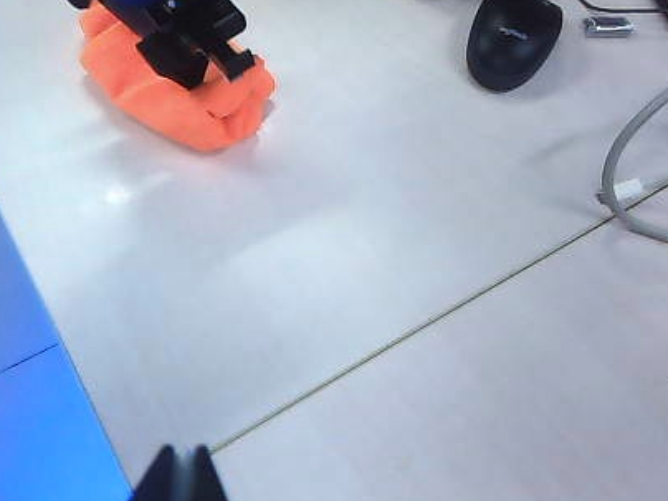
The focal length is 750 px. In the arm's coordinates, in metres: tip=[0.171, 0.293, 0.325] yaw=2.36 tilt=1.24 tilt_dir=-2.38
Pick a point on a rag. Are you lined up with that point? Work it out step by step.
Rag: at (194, 109)
Where the gripper would land if lowered vertically: below the image
Offset right in the image: about -0.017 m
Offset up in the image: about 0.297 m
Image right, in the arm's axes = (cos(yaw), sin(yaw)) = (cos(2.36), sin(2.36)) = (-0.710, 0.704)
Image up, in the arm's axes = (-sin(yaw), cos(yaw)) = (-0.704, -0.710)
Move = offset right * image right + offset up * image up = -0.017 * (-0.710, 0.704) + 0.297 * (-0.704, -0.710) = (-0.197, -0.223) m
Target = tip + move = (0.171, 0.293) + (-0.197, -0.223) = (-0.026, 0.070) m
Length of the move = sqrt((-0.197)^2 + (-0.223)^2) = 0.298 m
Lined up (within 0.02 m)? 0.298 >= 0.02, so no
